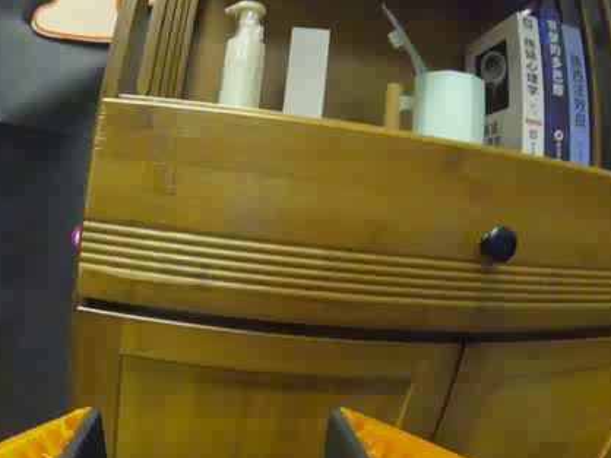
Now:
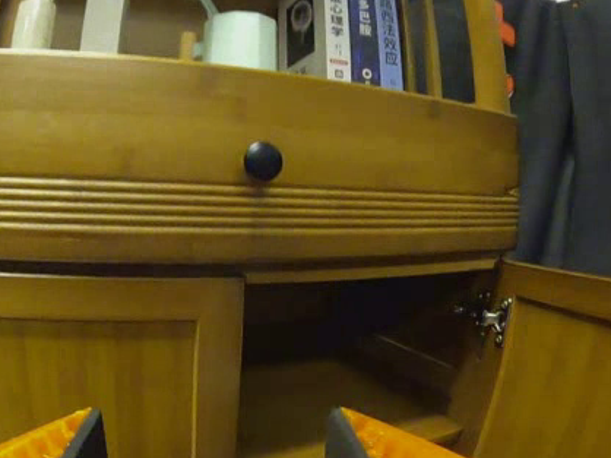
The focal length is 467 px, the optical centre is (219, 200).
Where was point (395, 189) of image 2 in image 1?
[594, 267]
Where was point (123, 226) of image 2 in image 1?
[368, 295]
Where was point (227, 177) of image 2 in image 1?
[463, 255]
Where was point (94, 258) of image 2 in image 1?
[336, 322]
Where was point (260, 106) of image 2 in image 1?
[495, 186]
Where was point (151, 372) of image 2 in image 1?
hidden
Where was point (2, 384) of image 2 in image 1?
[218, 427]
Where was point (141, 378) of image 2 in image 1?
hidden
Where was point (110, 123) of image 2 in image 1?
[365, 197]
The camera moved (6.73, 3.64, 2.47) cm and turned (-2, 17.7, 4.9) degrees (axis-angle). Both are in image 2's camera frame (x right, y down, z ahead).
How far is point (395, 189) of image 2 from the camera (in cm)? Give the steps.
In image 1: (594, 267)
Lens distortion: too large to triangulate
Depth ~ 33.1 cm
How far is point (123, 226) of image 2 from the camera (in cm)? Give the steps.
In image 1: (368, 295)
Lens distortion: too large to triangulate
Depth ~ 27.9 cm
